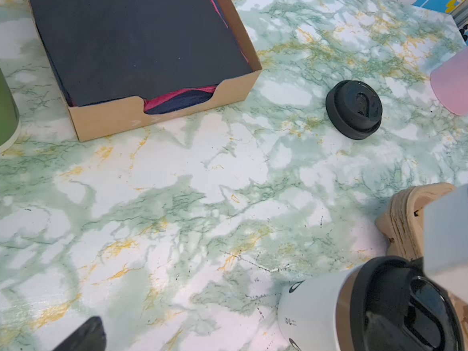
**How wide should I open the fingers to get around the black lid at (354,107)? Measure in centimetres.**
8.8 centimetres

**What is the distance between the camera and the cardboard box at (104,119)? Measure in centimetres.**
25.6 centimetres

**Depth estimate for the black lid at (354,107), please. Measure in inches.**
15.4 inches

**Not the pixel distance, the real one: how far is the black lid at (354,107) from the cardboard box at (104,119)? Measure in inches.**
13.1 inches

